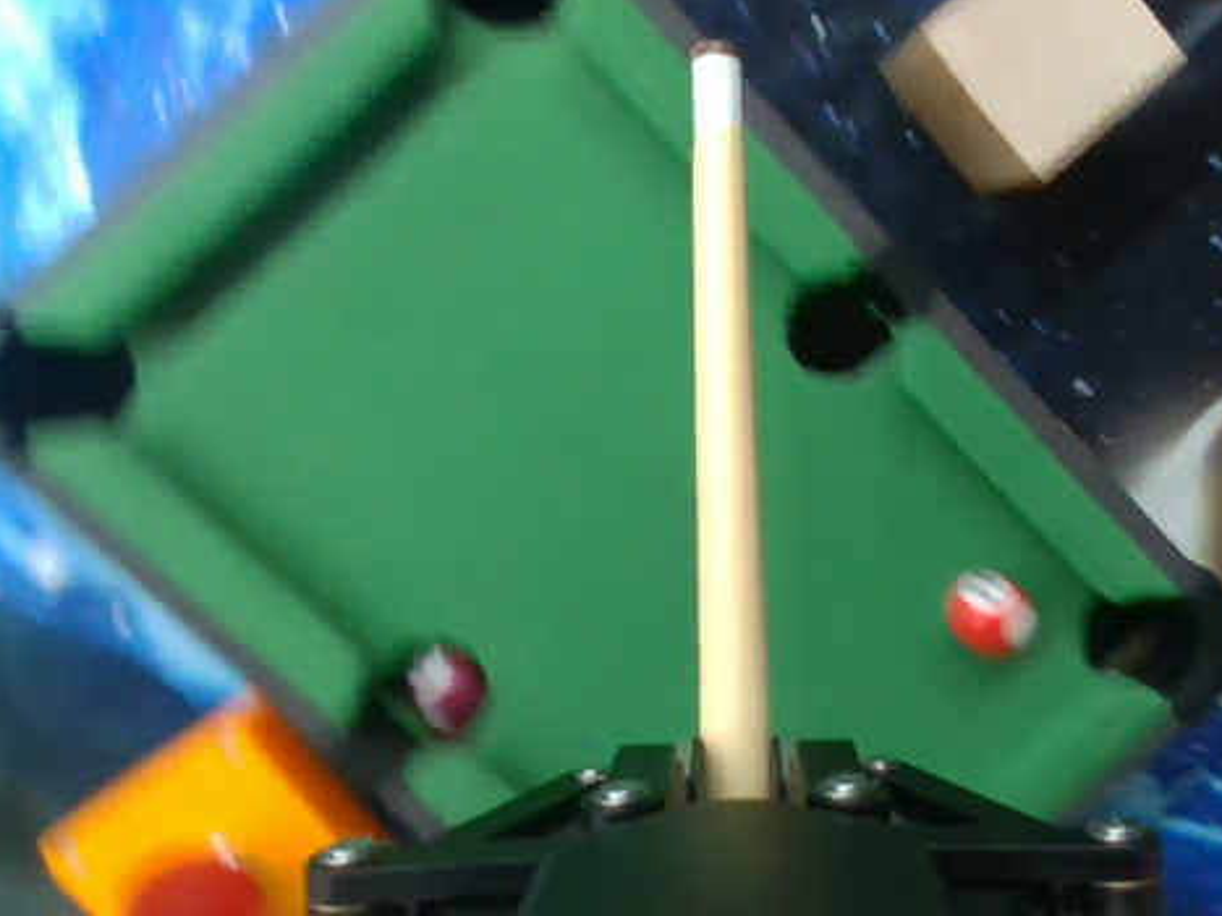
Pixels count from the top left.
If the pool ball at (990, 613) were shoved to the right across the picture, would it head toward the middle or the edge?

the edge

If I push the wooden block at (1042, 53) from its left side, will it move away from the centre or toward the centre of the photo?

away from the centre

